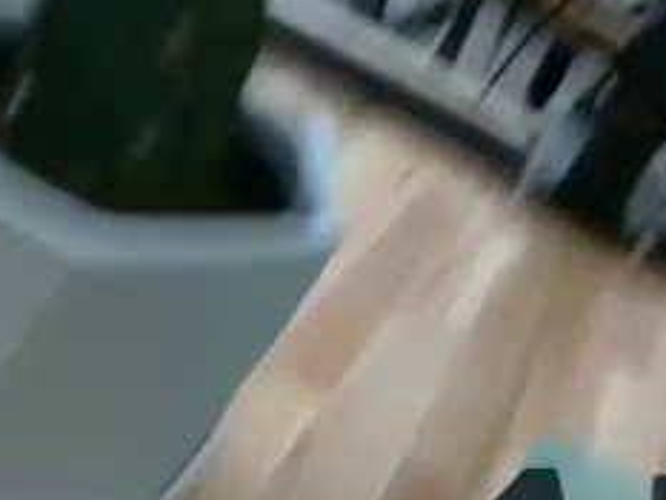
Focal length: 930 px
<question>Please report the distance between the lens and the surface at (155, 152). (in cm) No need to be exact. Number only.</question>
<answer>27</answer>
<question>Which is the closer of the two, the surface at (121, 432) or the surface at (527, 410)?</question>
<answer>surface at (121, 432)</answer>
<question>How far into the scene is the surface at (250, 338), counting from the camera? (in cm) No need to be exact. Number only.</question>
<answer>28</answer>
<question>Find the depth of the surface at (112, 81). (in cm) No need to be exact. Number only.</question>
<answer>26</answer>
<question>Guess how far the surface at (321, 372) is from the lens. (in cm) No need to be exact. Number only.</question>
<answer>45</answer>
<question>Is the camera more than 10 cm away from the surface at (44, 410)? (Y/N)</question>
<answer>Y</answer>
